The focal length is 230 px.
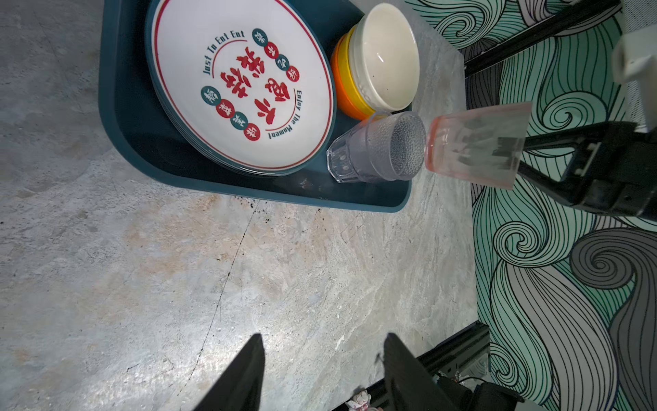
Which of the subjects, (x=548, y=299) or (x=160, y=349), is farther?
(x=548, y=299)

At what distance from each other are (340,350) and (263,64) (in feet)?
1.229

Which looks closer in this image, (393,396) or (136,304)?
(393,396)

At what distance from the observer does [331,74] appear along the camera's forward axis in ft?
0.978

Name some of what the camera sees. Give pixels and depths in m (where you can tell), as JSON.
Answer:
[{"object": "orange bowl", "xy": [342, 99], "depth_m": 0.312}, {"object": "upright clear glass", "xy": [376, 153]}]

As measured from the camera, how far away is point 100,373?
0.195 m

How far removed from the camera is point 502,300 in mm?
650

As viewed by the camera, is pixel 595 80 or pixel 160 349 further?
pixel 595 80

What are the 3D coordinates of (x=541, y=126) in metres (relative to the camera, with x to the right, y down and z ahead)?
(0.564, -0.206, 0.596)

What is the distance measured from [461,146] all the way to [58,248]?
36.1cm

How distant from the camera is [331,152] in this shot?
33.6 centimetres

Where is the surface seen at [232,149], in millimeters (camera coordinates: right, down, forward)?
(-92, -58, 231)

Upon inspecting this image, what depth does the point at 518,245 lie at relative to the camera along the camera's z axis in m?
0.626

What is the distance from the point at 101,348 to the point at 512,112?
403 mm

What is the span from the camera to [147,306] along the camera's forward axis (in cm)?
21.6

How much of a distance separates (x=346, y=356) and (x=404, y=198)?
24.1 centimetres

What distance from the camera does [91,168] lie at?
0.651 feet

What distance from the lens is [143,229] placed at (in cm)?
21.7
